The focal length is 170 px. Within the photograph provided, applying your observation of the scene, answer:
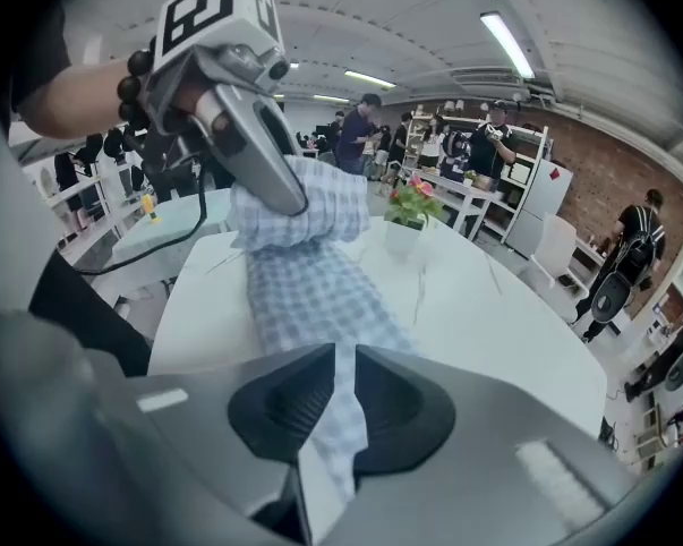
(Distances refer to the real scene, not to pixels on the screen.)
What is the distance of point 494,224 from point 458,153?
78.29 inches

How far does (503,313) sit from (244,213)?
402 mm

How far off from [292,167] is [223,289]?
0.701 feet

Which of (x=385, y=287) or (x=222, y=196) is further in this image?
(x=222, y=196)

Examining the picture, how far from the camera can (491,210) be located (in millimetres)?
2443

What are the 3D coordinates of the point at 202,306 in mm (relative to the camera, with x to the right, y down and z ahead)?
(-197, 50, 204)

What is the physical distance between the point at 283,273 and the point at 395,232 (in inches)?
8.54

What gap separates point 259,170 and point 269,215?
0.112 ft

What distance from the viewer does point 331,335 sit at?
0.609 feet

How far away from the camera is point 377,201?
3009 mm

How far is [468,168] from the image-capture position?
1.273m

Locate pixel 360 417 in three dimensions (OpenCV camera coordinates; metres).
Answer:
(0.016, 0.131, 0.130)

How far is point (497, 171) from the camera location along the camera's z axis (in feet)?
3.843

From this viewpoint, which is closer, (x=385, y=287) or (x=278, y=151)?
(x=278, y=151)

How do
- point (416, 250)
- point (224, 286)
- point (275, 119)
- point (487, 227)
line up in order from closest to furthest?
point (275, 119) → point (224, 286) → point (416, 250) → point (487, 227)

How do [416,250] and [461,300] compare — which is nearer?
[461,300]

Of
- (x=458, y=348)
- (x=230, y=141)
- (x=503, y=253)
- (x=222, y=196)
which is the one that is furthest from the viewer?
(x=503, y=253)

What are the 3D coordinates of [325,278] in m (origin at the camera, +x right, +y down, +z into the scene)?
(-0.023, 0.008, 0.247)

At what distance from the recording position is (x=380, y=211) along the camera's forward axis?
261.3cm

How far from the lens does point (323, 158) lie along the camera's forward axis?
2514 mm

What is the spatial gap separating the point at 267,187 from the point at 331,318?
0.154 m

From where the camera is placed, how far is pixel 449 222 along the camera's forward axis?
211.8 cm

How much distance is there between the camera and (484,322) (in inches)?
8.70
